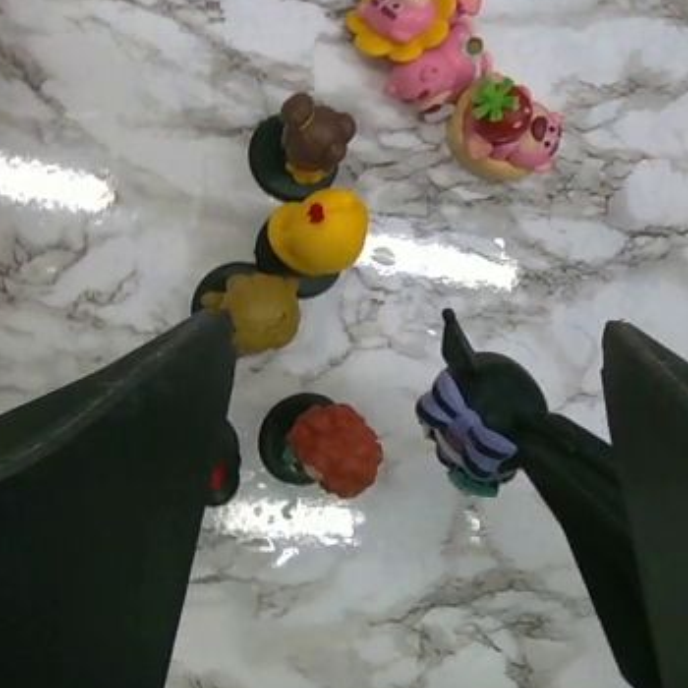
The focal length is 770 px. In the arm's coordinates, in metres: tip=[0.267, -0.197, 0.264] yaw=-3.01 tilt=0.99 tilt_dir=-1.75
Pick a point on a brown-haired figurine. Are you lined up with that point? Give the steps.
Brown-haired figurine: pixel (297, 148)
Where the gripper would land if lowered straight down: (232, 311)
Offset right in the picture ≈ 0.029 m
Offset up in the picture ≈ 0.074 m
Picture right, in the arm's axes = (cos(yaw), sin(yaw)) = (cos(-3.01), sin(-3.01)) = (-0.991, -0.131)
Picture up, in the arm's axes = (-sin(yaw), cos(yaw)) = (0.131, -0.991)
Move = offset right × picture right + offset up × picture up = 0.029 × (-0.991, -0.131) + 0.074 × (0.131, -0.991) = (-0.019, -0.077) m
New position = tip + move = (0.267, -0.197) + (-0.019, -0.077) = (0.248, -0.274) m
Distance to move = √((-0.019)² + (-0.077)²) = 0.079 m
Lined up (within 0.02 m)? 0.079 ≥ 0.02, so no
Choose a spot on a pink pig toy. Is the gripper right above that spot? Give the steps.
Pink pig toy: pixel (429, 81)
Where the gripper would land if lowered straight down: (232, 311)
Offset right in the picture ≈ 0.099 m
Offset up in the picture ≈ 0.115 m
Picture right, in the arm's axes = (cos(yaw), sin(yaw)) = (cos(-3.01), sin(-3.01)) = (-0.991, -0.131)
Picture up, in the arm's axes = (-sin(yaw), cos(yaw)) = (0.131, -0.991)
Move = offset right × picture right + offset up × picture up = 0.099 × (-0.991, -0.131) + 0.115 × (0.131, -0.991) = (-0.083, -0.127) m
New position = tip + move = (0.267, -0.197) + (-0.083, -0.127) = (0.184, -0.324) m
Distance to move = √((-0.083)² + (-0.127)²) = 0.152 m
Lined up (within 0.02 m)? 0.152 ≥ 0.02, so no
